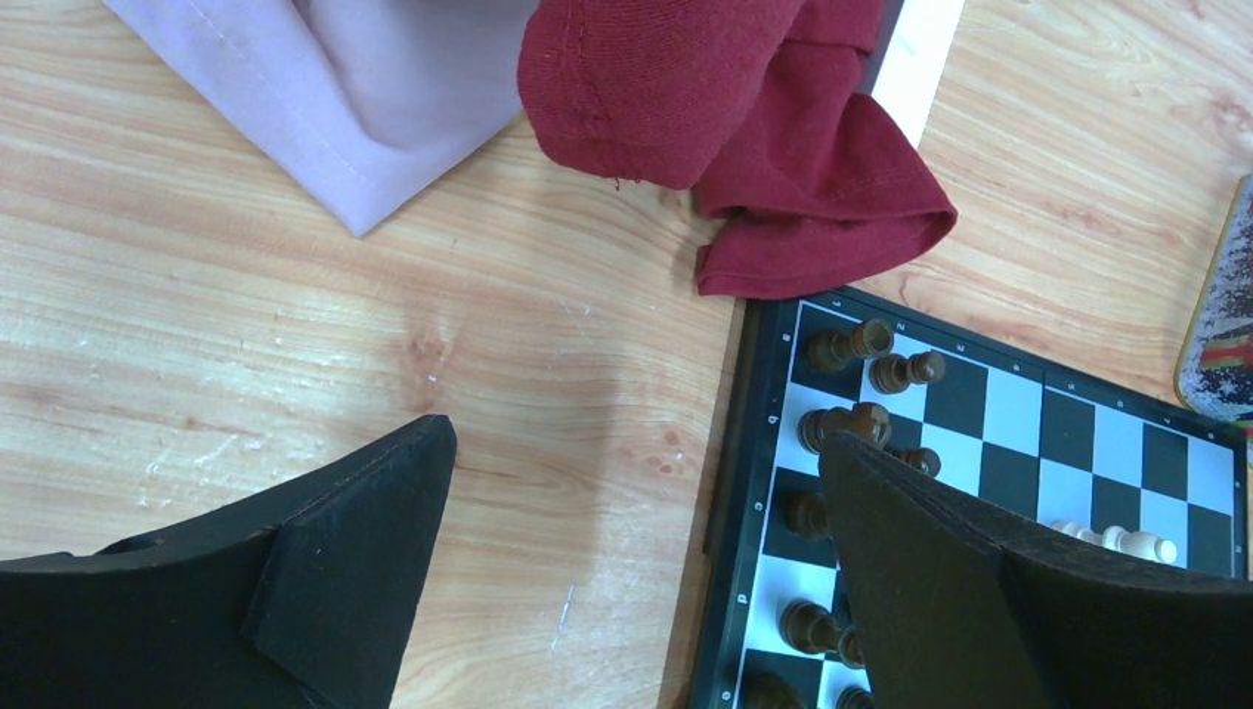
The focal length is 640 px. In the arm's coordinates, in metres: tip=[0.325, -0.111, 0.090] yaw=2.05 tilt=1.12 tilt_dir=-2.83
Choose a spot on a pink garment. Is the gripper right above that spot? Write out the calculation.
Pink garment: pixel (362, 84)
Where the gripper would land: (561, 459)
Gap right in the image ≈ -0.075 m
Gap up in the image ≈ 0.114 m
Image right, in the arm's axes = (cos(yaw), sin(yaw)) = (cos(2.05), sin(2.05)) = (-0.461, 0.887)
Image up, in the arm's axes = (-sin(yaw), cos(yaw)) = (-0.887, -0.461)
Move = gap right × image right + gap up × image up = -0.075 × (-0.461, 0.887) + 0.114 × (-0.887, -0.461) = (-0.067, -0.119) m
Target = tip + move = (0.325, -0.111) + (-0.067, -0.119) = (0.258, -0.230) m
Length of the move = √((-0.067)² + (-0.119)²) = 0.137 m
Lined up (within 0.02 m)? 0.137 ≥ 0.02, so no
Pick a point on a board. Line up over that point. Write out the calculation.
Board: pixel (1076, 451)
Where the gripper would land: (561, 459)
Gap right in the image ≈ 0.228 m
Gap up in the image ≈ 0.011 m
Image right, in the arm's axes = (cos(yaw), sin(yaw)) = (cos(2.05), sin(2.05)) = (-0.461, 0.887)
Image up, in the arm's axes = (-sin(yaw), cos(yaw)) = (-0.887, -0.461)
Move = gap right × image right + gap up × image up = 0.228 × (-0.461, 0.887) + 0.011 × (-0.887, -0.461) = (-0.115, 0.197) m
Target = tip + move = (0.325, -0.111) + (-0.115, 0.197) = (0.210, 0.086) m
Length of the move = √((-0.115)² + 0.197²) = 0.228 m
Lined up before the move (within 0.02 m)? 0.228 ≥ 0.02, so no
